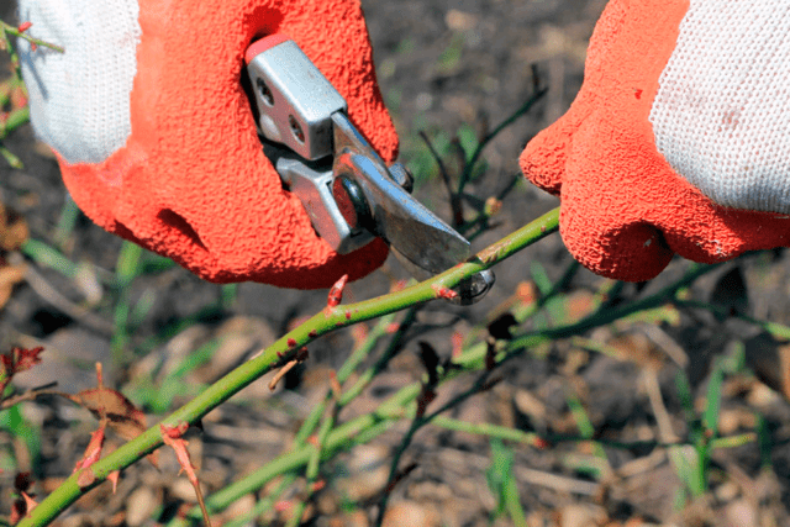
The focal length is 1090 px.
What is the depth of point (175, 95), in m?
0.348
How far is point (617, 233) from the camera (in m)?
0.342
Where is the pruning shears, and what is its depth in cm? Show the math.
Location: (345, 169)
Opposite edges: (246, 53), (465, 302)
Span in the image = sqrt((465 - 246)**2 + (302 - 53)**2) = 332 px
Real span ~ 10.8 cm
Distance from the camera = focal length * real span / span in the image = 1090 * 10.8 / 332 = 35.5 cm
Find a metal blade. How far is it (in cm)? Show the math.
Location: (395, 205)
Opposite edges: (332, 116), (449, 267)
Span in the image = sqrt((449 - 332)**2 + (267 - 116)**2) = 191 px
Real span ~ 6.0 cm
Distance from the camera = focal length * real span / span in the image = 1090 * 6.0 / 191 = 34.2 cm
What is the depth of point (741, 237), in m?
0.330
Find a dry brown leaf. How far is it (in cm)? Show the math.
Location: (114, 410)
Opposite edges: (80, 391), (145, 430)
Span in the image = sqrt((145 - 80)**2 + (430 - 391)**2) = 76 px
Real span ~ 2.6 cm
Distance from the camera = focal length * real span / span in the image = 1090 * 2.6 / 76 = 37.3 cm
